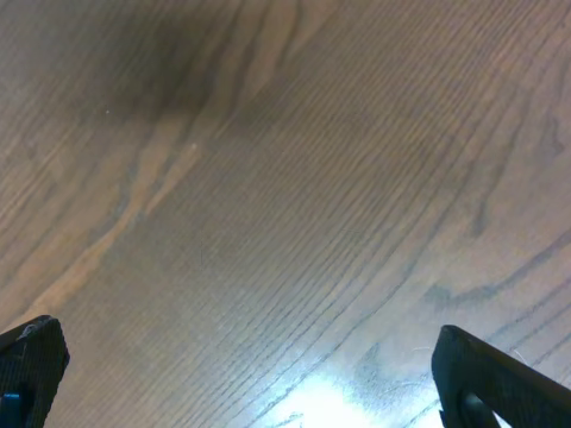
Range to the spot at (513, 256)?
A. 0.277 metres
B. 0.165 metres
A
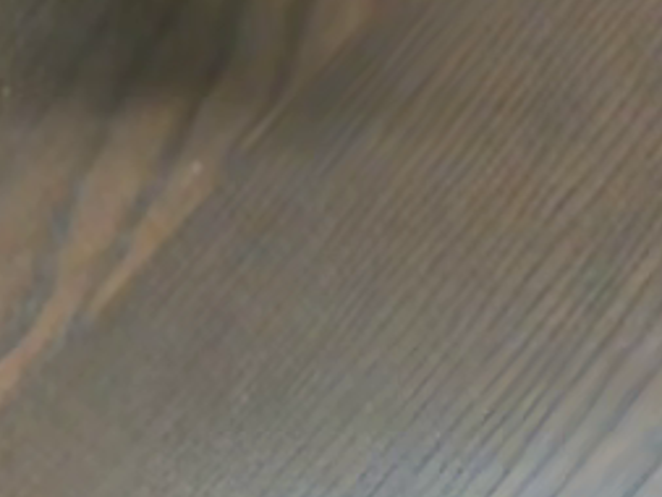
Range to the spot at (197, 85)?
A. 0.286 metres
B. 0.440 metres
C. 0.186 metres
A
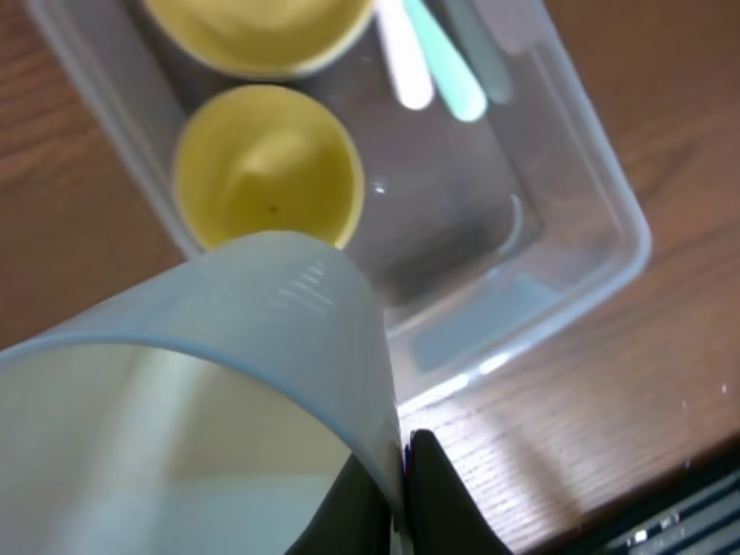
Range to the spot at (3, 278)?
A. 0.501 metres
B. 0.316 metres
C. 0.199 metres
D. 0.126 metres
B
